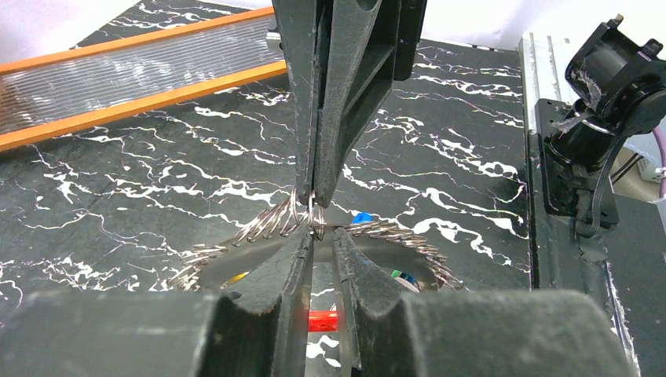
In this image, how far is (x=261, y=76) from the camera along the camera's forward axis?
0.473 meters

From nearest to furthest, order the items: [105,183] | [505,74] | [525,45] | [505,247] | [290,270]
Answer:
1. [290,270]
2. [505,247]
3. [105,183]
4. [505,74]
5. [525,45]

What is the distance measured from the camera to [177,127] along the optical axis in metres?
0.434

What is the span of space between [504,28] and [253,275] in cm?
67.6

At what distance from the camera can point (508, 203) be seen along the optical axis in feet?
1.209

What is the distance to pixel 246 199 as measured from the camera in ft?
1.205

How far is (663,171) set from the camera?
15.66 inches

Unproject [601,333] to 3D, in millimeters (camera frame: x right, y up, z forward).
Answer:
(25, -13, 31)

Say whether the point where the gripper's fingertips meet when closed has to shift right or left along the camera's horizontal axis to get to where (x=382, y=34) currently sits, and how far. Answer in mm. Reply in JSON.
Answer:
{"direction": "right", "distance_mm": 27}

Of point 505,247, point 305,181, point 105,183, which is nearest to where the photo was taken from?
point 305,181

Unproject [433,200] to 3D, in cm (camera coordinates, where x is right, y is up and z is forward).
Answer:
(11.6, -1.0, 36.9)

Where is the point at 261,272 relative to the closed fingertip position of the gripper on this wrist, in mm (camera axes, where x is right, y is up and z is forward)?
(-15, -4, -59)

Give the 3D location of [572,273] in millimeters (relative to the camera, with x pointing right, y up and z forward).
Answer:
(235, -78, 321)

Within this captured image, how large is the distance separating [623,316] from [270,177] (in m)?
0.359

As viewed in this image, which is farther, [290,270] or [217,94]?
[217,94]

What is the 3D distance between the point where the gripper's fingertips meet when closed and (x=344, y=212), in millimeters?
210

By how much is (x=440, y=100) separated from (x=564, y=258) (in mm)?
254

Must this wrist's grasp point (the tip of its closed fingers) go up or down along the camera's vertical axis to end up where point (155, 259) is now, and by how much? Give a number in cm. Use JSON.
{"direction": "down", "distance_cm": 4.7}

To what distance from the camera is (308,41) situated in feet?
0.407

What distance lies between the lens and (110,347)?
0.030 m

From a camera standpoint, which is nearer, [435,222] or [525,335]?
[525,335]

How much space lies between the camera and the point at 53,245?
329mm

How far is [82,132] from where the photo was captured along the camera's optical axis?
16.82 inches

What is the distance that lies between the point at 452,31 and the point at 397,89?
8.62 inches

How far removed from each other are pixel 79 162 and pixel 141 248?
0.514 ft

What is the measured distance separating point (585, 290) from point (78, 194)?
522 mm
